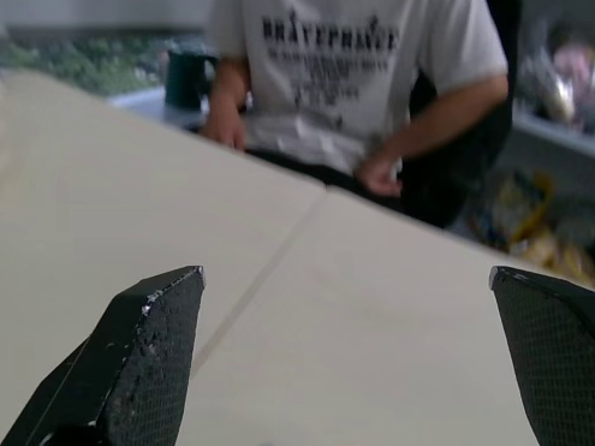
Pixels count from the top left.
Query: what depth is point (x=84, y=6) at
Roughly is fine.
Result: approximately 92 cm
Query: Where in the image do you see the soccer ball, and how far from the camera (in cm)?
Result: The camera can't see the soccer ball from here.
